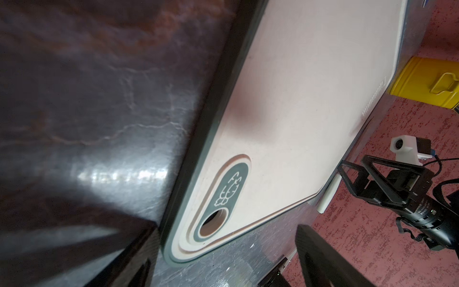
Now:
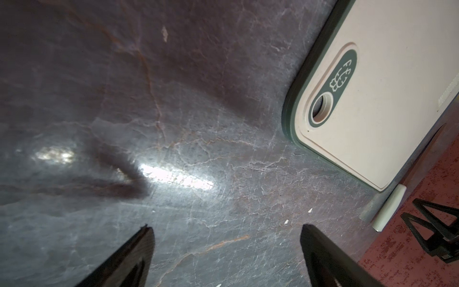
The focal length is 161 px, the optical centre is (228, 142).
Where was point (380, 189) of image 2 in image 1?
[315, 194]
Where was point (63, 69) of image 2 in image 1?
out of view
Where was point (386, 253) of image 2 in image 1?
[330, 217]
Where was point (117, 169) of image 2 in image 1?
out of view
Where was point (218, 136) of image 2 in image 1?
out of view
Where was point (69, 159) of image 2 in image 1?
out of view
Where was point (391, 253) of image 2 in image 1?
[334, 216]
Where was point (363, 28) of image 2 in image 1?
[247, 139]
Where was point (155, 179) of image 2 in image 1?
out of view
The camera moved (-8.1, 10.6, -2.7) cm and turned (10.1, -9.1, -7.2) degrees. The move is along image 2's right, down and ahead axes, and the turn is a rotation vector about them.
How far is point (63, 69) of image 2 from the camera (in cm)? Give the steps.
Match in image 1: out of view, so can't triangulate
Depth ≈ 6.9 cm
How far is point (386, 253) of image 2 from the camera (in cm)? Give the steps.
Match in image 1: (330, 217)
Lens distortion: small, but non-square pixels can throw off triangulation
Depth ≈ 61.4 cm
